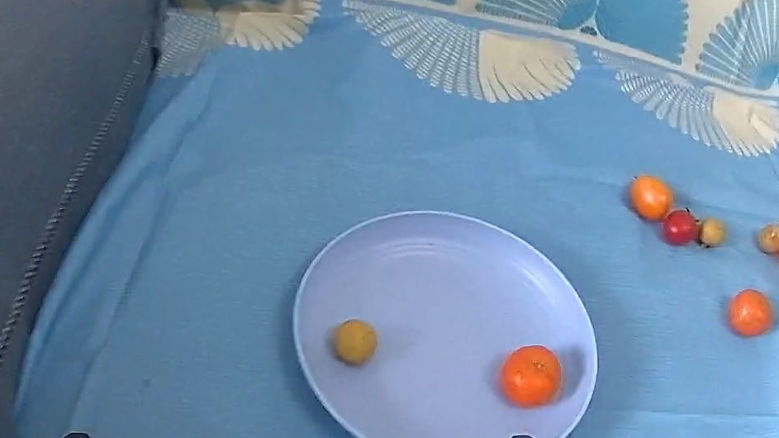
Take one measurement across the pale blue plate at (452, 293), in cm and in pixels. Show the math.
True span ≈ 19.6 cm
Edges: (304, 276), (585, 409)
Span in pixels = √((585 − 304)² + (409 − 276)²) = 311 px
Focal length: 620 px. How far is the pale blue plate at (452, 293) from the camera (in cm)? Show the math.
Depth = focal length × true span / span in pixels = 620 × 19.6 / 311 = 39.1 cm
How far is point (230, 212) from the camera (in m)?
0.450
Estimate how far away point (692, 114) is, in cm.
57.1
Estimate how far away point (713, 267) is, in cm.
44.3
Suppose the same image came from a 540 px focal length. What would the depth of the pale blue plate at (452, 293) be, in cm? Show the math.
Depth = focal length × true span / span in pixels = 540 × 19.6 / 311 = 34.0 cm
